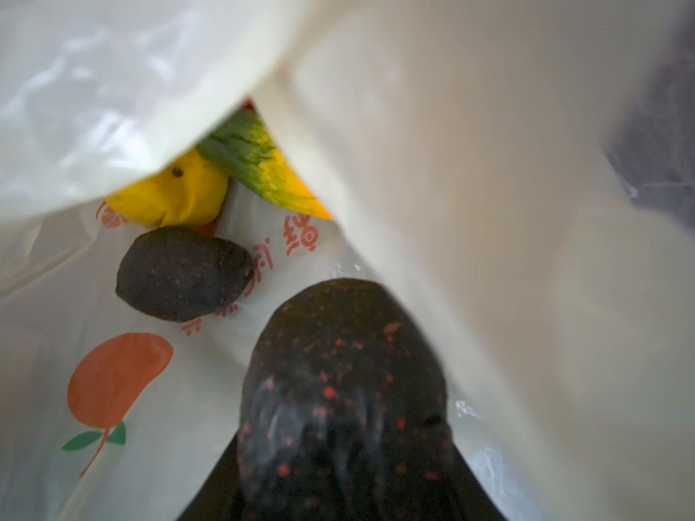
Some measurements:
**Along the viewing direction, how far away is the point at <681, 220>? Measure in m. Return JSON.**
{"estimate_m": 0.114}

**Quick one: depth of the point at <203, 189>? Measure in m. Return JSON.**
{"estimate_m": 0.191}

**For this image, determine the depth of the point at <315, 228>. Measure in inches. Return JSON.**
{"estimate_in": 7.2}

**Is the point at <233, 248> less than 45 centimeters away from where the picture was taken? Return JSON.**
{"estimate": true}

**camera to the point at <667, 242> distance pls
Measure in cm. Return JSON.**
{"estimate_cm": 11.5}

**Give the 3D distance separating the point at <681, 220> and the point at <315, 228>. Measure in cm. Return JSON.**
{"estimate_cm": 16.6}

